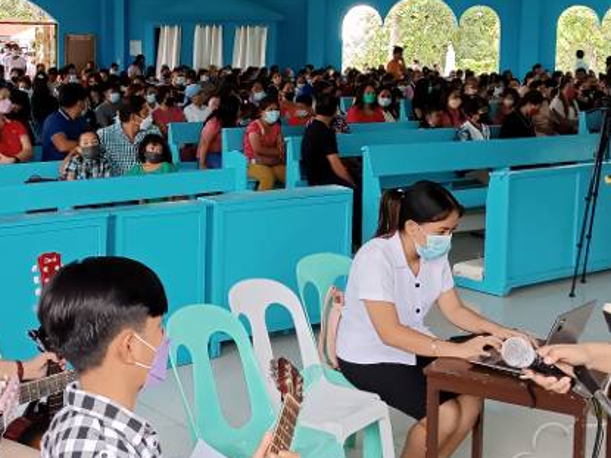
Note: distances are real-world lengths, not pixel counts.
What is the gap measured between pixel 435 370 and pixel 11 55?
1637 centimetres

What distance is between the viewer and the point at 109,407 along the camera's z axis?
1.85 m

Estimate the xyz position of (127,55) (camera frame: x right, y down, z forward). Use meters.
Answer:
(-3.77, -3.68, 22.20)

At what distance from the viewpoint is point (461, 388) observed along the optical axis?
137 inches

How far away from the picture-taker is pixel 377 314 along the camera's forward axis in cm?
378

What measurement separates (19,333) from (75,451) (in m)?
3.19

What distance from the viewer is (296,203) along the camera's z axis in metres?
5.80

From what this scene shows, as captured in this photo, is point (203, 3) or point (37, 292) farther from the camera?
point (203, 3)

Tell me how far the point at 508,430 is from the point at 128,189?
226cm

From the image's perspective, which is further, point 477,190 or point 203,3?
point 203,3

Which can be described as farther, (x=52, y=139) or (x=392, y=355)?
(x=52, y=139)

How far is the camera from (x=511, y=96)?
41.5ft

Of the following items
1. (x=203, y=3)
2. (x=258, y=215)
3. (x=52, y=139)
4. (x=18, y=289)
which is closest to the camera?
(x=18, y=289)

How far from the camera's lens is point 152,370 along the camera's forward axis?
81.4 inches

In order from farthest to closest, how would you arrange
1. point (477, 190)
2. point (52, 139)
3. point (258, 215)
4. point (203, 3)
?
point (203, 3) → point (477, 190) → point (52, 139) → point (258, 215)

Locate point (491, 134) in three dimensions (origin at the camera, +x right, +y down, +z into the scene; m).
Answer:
(1.92, -0.99, 11.30)

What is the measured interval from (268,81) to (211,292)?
870 centimetres

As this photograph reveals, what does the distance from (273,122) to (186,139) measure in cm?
192

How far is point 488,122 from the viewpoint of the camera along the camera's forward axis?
1252 centimetres

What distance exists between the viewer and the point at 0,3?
21.7 meters

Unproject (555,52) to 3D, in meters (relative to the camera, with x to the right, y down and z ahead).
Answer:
(5.02, -3.58, 21.98)

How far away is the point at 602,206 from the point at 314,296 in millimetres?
2967

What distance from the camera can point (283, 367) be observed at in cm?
229
